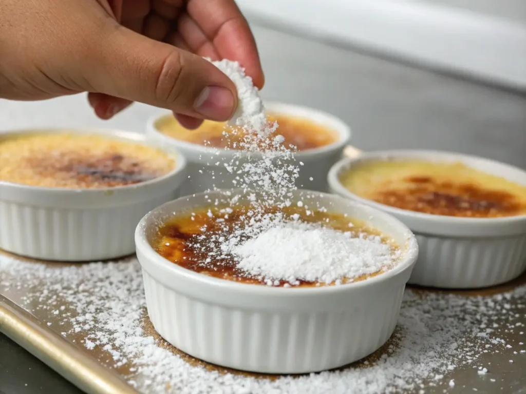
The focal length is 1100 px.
estimated width of the white ceramic ramekin at (269, 308):
88 mm
the caramelized sugar crust at (226, 269) distance from lens:
397 mm
distance from camera to the white ceramic ramekin at (269, 308):
374 mm
